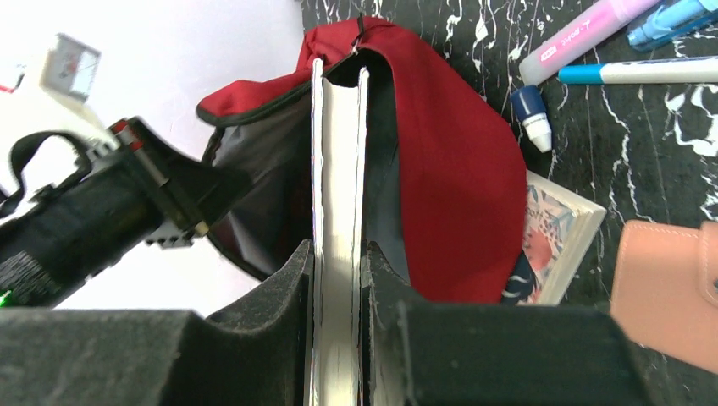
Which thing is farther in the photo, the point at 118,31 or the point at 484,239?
the point at 118,31

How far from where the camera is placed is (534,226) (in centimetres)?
26.7

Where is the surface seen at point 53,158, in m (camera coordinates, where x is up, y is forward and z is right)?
(0.073, 0.553, -0.467)

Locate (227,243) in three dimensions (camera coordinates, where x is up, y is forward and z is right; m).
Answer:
(-0.035, 0.349, -0.126)

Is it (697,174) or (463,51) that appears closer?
(697,174)

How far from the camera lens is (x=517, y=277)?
0.927ft

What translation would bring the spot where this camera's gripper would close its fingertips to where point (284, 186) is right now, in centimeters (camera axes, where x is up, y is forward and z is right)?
(3.7, 20.5, -6.4)

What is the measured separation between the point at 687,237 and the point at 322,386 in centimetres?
20.9

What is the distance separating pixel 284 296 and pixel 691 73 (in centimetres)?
24.8

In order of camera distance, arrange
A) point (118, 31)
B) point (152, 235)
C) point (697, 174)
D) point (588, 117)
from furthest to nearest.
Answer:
point (118, 31) > point (152, 235) > point (588, 117) > point (697, 174)

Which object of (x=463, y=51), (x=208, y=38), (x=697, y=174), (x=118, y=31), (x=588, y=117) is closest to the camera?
(x=697, y=174)

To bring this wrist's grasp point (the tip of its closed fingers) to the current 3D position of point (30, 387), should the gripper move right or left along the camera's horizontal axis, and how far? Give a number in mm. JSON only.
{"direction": "left", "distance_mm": 19}

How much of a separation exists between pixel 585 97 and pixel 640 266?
12.0 centimetres

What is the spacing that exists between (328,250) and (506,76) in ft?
0.876

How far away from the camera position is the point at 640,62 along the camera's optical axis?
22.1cm

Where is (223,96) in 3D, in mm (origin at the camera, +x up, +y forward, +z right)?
(86, 285, -106)

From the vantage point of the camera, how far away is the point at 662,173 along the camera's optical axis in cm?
22.0

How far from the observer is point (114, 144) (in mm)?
236

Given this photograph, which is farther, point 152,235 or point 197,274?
point 197,274

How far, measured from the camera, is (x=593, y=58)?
0.815 ft

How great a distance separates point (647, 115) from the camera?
0.225 m

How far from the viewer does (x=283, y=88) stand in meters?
0.290

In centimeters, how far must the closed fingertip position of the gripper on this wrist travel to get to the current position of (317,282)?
3.6

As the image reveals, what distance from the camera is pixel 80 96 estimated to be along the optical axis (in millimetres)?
228

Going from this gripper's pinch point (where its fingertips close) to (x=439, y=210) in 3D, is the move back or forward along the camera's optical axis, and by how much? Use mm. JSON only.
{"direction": "forward", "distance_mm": 75}

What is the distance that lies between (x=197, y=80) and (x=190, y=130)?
9.4 cm

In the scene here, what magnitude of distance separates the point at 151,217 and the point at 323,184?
0.196 meters
